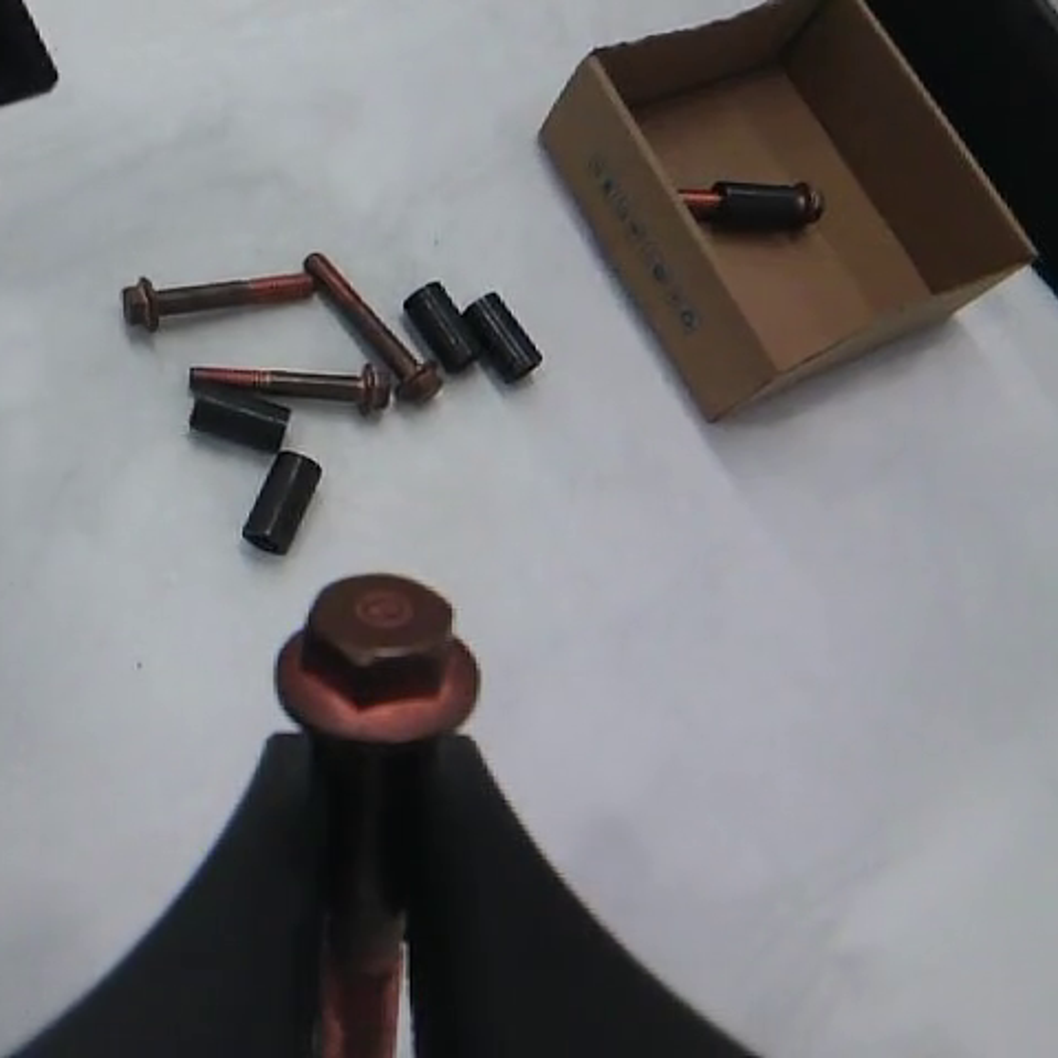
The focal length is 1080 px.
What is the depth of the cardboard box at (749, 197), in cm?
46.9
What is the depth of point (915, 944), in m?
0.39
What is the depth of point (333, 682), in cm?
9.9
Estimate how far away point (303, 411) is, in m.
0.41
